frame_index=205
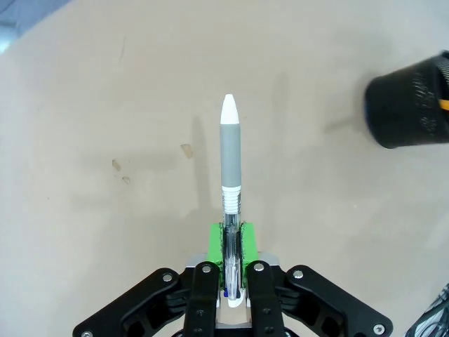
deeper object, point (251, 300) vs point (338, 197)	point (338, 197)
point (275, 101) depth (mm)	207
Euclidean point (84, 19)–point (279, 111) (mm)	196
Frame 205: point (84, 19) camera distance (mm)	175
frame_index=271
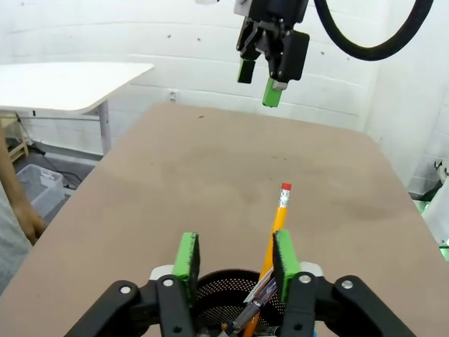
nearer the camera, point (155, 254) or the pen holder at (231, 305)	pen holder at (231, 305)
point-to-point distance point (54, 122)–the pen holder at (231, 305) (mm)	2195
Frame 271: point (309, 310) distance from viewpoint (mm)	83
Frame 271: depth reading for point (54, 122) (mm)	1888
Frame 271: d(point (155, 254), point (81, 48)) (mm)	1698
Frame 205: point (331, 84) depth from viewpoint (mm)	215
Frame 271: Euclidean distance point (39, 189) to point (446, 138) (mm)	2812
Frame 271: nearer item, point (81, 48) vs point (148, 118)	point (148, 118)
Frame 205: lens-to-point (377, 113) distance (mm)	206
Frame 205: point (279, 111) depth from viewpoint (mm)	208
